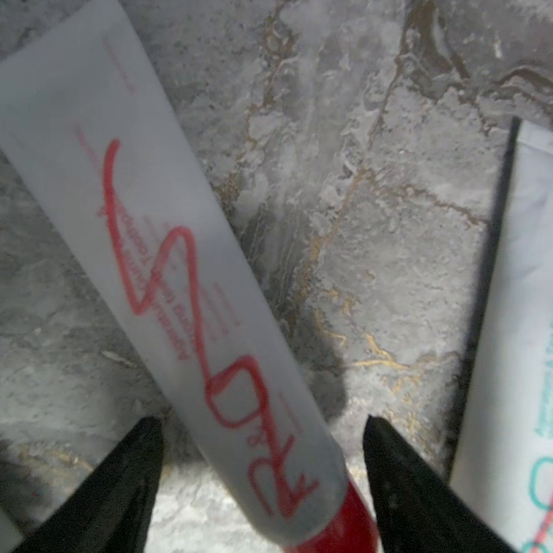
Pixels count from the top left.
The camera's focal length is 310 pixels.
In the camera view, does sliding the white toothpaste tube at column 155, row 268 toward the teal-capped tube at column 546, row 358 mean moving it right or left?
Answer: right
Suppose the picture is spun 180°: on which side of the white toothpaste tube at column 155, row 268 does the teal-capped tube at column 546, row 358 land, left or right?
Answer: left
